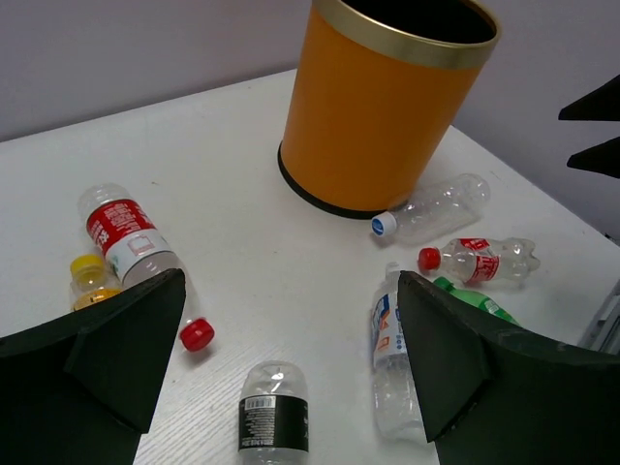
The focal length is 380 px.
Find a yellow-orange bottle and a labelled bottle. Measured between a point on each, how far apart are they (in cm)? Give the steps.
Yellow-orange bottle: at (95, 285), depth ≈ 38.3 cm
Labelled bottle: at (274, 392), depth ≈ 34.0 cm
Difference in the image plane ≈ 20.6 cm
Depth difference = 38.3 − 34.0 = 4.3 cm
Distance = √(difference in the image plane² + depth difference²) = √(20.6² + 4.3²) = 21.0 cm
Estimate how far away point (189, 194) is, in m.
0.534
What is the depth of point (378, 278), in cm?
50.9
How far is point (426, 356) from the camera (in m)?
0.113
